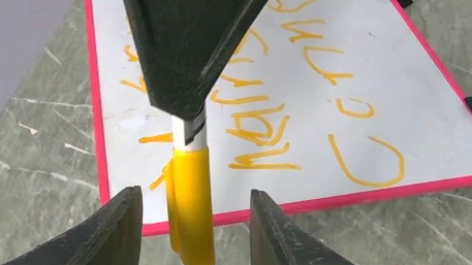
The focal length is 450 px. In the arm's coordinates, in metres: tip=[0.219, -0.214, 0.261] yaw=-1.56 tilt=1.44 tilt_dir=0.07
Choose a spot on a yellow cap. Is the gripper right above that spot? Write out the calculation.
Yellow cap: pixel (194, 229)
Spot straight below the gripper: (196, 199)
Offset right in the picture ≈ 0.000 m
Offset up in the picture ≈ -0.010 m
Picture right, in the arm's axes = (cos(yaw), sin(yaw)) = (cos(-1.56), sin(-1.56)) = (0.011, -1.000)
Picture up, in the arm's axes = (-sin(yaw), cos(yaw)) = (1.000, 0.011)
Move = offset right × picture right + offset up × picture up = 0.000 × (0.011, -1.000) + (-0.010) × (1.000, 0.011) = (-0.010, 0.000) m
New position = tip + move = (0.219, -0.214) + (-0.010, 0.000) = (0.209, -0.214) m
Distance to move = √((-0.010)² + 0.000²) = 0.010 m
Lined up (within 0.02 m)? 0.010 < 0.02, so yes
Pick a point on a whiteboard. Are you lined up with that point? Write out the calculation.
Whiteboard: pixel (409, 52)
Spot straight below the gripper: (196, 199)
Offset right in the picture ≈ 0.091 m
Offset up in the picture ≈ 0.198 m
Picture right, in the arm's axes = (cos(yaw), sin(yaw)) = (cos(-1.56), sin(-1.56)) = (0.011, -1.000)
Picture up, in the arm's axes = (-sin(yaw), cos(yaw)) = (1.000, 0.011)
Move = offset right × picture right + offset up × picture up = 0.091 × (0.011, -1.000) + 0.198 × (1.000, 0.011) = (0.199, -0.089) m
New position = tip + move = (0.219, -0.214) + (0.199, -0.089) = (0.418, -0.303) m
Distance to move = √(0.199² + (-0.089)²) = 0.218 m
Lined up (within 0.02 m)? 0.218 ≥ 0.02, so no
